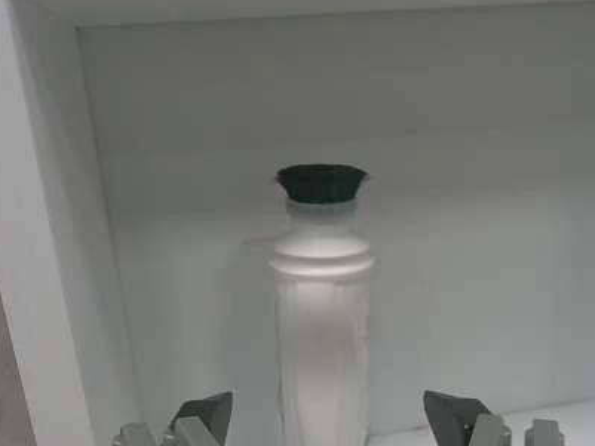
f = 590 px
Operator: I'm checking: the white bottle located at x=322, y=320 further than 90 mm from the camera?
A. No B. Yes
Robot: B. Yes
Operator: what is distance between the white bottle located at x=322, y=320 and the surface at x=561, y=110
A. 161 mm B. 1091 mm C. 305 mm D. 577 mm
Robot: A. 161 mm
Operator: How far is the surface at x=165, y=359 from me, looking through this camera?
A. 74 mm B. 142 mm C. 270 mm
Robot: C. 270 mm
